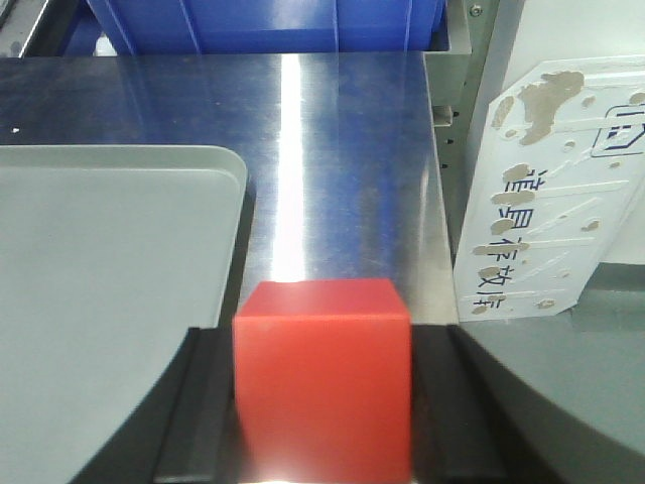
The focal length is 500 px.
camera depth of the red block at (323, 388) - 0.093 m
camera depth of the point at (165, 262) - 0.325 m
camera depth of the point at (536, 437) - 0.070 m
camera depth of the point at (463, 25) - 0.494 m
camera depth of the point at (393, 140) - 0.392 m
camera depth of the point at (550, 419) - 0.076 m
